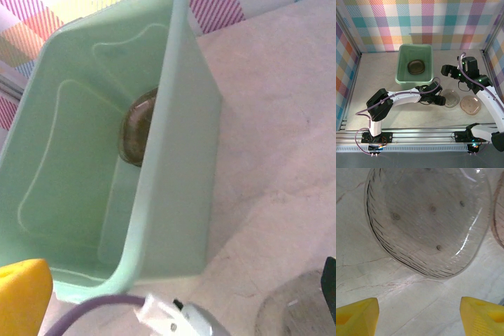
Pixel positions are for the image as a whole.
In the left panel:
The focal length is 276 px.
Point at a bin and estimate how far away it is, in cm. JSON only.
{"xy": [178, 182], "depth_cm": 29.2}
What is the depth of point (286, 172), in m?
0.372
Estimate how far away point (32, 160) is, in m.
0.388
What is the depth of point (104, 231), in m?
0.484
